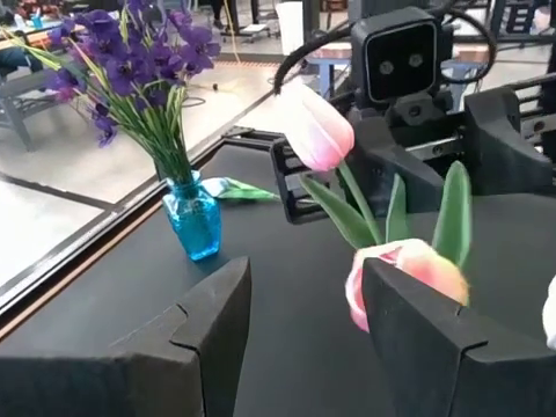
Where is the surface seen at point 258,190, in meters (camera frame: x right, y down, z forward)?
(-0.035, -0.033, 0.691)

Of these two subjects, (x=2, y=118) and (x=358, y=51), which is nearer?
(x=358, y=51)

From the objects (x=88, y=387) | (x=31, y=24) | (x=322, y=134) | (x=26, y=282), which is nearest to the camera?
(x=88, y=387)

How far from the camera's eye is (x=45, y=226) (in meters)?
2.240

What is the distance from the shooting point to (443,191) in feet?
0.507

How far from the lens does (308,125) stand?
0.173 meters

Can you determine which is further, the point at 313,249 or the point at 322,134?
the point at 313,249

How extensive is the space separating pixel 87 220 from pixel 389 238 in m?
2.407

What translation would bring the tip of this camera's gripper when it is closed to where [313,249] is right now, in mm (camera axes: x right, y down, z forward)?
(43, 42, 453)

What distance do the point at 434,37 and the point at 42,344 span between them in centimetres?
53.1

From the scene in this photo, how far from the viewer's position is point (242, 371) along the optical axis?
410 millimetres

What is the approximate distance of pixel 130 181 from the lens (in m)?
2.617

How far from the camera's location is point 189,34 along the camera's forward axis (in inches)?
12.27

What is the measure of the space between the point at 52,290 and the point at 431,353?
593mm

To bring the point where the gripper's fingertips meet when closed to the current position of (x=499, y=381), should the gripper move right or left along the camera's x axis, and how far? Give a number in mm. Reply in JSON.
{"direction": "right", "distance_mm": 21}

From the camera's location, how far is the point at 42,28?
320.6 centimetres

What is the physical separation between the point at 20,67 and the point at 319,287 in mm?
3804

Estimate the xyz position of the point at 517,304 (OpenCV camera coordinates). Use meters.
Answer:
(0.290, 0.116, 0.451)

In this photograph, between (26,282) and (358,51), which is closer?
(358,51)

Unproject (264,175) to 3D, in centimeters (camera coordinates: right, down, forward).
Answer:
(-2.6, -6.6, 75.0)

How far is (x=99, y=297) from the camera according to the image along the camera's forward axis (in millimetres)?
521

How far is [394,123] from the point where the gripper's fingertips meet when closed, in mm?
155

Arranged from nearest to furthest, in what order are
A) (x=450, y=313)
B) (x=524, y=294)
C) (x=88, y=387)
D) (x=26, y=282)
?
1. (x=88, y=387)
2. (x=450, y=313)
3. (x=524, y=294)
4. (x=26, y=282)

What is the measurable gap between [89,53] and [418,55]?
291 millimetres

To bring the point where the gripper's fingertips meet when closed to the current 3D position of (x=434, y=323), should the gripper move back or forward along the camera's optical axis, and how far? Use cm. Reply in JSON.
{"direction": "back", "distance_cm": 4.2}

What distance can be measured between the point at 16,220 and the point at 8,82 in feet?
4.795

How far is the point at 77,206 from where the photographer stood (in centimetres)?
239.2
